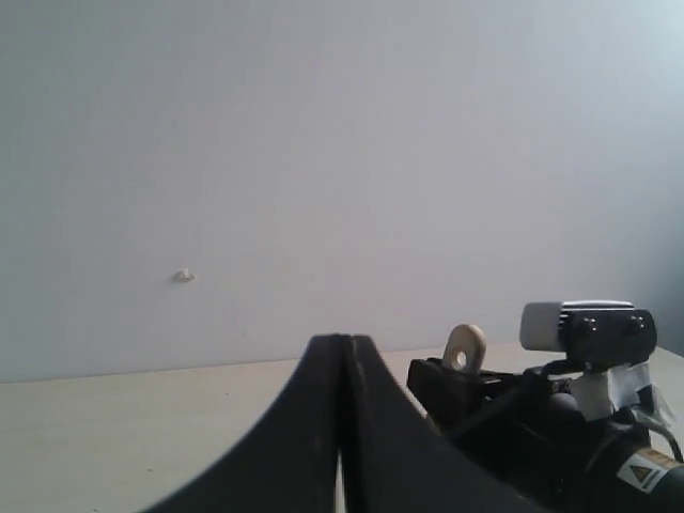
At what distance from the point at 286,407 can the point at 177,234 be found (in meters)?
0.562

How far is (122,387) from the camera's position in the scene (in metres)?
0.616

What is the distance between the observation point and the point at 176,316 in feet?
2.130

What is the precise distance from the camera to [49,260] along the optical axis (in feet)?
1.877

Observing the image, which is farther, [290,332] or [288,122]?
[290,332]

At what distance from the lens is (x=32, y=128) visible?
524 millimetres

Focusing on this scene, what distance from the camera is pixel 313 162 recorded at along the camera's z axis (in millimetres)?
650

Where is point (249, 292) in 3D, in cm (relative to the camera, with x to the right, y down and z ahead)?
(-11.6, 7.7, 67.6)

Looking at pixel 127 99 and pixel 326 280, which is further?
pixel 326 280

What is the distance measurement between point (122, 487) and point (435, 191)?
50.7 cm

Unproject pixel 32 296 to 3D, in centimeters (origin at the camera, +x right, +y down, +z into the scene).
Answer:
(-33.4, 7.0, 57.8)

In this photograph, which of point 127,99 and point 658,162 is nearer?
point 127,99

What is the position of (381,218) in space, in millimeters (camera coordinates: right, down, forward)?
(56, -19, 716)

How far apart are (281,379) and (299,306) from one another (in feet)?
0.322

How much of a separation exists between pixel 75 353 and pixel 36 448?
0.140 metres

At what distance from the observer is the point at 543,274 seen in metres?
0.879

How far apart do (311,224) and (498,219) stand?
11.92 inches

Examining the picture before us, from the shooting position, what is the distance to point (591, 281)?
93.2cm

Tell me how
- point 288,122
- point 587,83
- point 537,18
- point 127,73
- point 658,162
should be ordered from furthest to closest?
point 658,162 > point 587,83 > point 537,18 > point 288,122 > point 127,73

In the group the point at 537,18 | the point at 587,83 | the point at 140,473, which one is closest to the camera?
the point at 140,473

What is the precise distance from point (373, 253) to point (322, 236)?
85mm

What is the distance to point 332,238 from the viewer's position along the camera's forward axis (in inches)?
27.46

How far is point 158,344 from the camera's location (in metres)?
0.652
